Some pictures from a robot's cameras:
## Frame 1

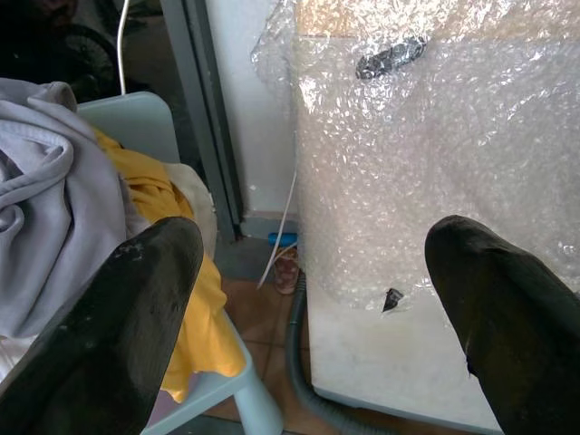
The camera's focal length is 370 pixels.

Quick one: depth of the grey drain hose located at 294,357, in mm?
916 millimetres
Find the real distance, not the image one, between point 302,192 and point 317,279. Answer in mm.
114 millimetres
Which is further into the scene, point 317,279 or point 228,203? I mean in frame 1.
point 228,203
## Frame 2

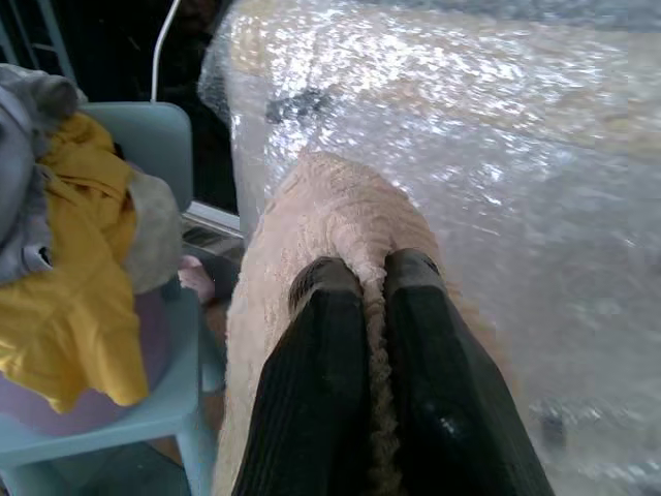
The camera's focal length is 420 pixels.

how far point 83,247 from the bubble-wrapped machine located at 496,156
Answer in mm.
357 millimetres
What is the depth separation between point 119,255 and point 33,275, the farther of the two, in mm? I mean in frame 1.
181 millimetres
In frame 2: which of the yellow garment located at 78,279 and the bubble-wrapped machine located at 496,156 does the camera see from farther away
the yellow garment
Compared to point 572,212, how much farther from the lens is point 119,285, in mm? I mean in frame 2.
165 millimetres
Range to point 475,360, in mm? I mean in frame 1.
81 millimetres
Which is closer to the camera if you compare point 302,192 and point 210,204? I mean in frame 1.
point 302,192
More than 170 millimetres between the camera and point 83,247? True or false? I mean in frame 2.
true
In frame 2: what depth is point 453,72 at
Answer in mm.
252 millimetres
